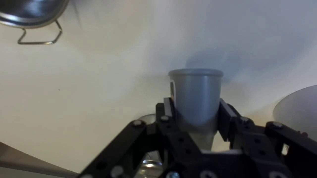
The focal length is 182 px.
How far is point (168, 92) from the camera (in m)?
0.215
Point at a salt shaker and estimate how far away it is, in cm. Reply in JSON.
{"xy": [198, 93], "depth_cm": 13.8}
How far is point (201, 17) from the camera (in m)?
0.145
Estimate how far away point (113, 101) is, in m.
0.239
